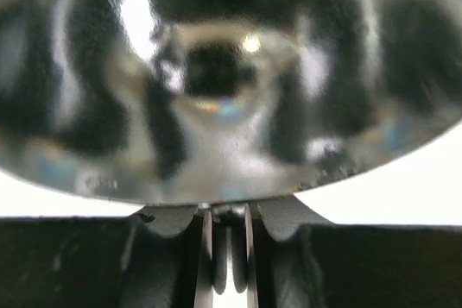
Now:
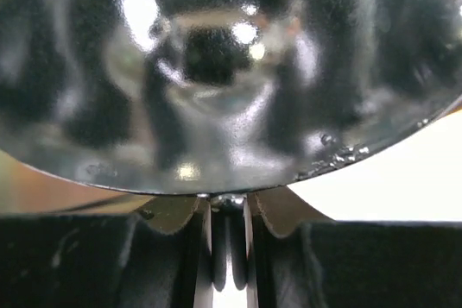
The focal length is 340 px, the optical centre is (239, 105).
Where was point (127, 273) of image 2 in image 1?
on the gripper
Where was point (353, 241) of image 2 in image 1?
on the gripper
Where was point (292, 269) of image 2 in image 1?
on the gripper
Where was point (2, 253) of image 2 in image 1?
on the gripper
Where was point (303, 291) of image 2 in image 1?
on the gripper
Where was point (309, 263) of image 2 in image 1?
on the gripper
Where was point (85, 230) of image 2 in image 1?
on the gripper
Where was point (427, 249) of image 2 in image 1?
on the gripper
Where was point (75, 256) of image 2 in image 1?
on the gripper
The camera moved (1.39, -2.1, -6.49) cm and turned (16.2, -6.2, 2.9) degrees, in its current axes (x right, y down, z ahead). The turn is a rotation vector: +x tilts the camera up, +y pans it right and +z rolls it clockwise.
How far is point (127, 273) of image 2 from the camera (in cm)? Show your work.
Match in image 1: it moves with the camera, so can't triangulate
Estimated depth ≈ 3.6 cm
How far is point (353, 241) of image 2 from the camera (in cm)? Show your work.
Match in image 1: it moves with the camera, so can't triangulate
Estimated depth ≈ 3.3 cm
